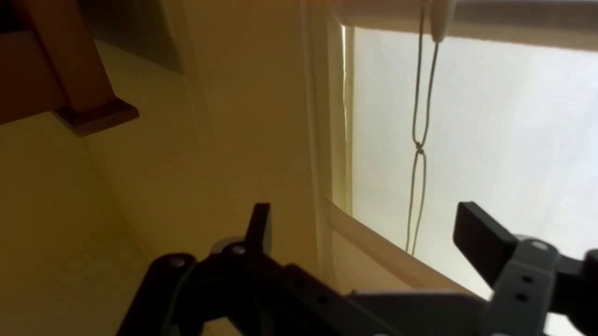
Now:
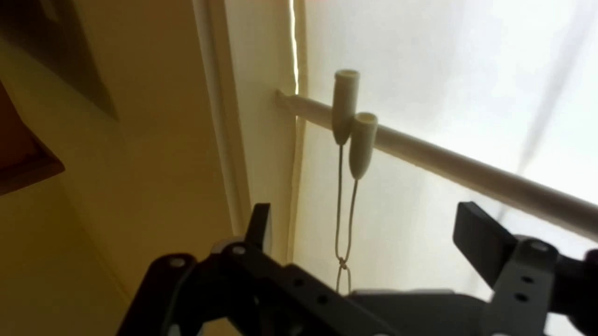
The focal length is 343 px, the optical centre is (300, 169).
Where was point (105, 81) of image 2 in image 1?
[172, 34]
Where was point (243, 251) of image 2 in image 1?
on the gripper
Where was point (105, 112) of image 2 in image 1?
[169, 69]
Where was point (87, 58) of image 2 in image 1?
[154, 15]
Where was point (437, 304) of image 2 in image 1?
on the gripper
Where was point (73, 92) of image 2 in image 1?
[134, 60]
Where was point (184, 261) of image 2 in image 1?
on the gripper
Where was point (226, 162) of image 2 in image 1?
[307, 66]
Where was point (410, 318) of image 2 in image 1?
on the gripper
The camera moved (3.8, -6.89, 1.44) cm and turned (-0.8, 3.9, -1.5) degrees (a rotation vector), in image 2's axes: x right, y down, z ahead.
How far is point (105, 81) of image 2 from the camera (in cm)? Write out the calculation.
Match in image 1: (172, 34)
Lens distortion: small
With the camera's turn undone = (172, 34) rotated by (0.8, -3.9, 1.5) degrees = (148, 21)
Disparity in y = 21 - 81 = -60 px
Pixels from centre = 21 - 169 = -148 px
Depth = (focal length × move down - pixels from centre × move ahead) / disparity = (343 × (-6.89) - (-148) × 1.44) / (-60) = (-2363.27 - (-213.12)) / (-60) = -2150.15 / (-60) = 35.8 cm
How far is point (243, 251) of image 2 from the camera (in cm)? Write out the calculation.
Match in image 1: it moves with the camera, so can't triangulate
Depth by eye ≈ 11.3 cm
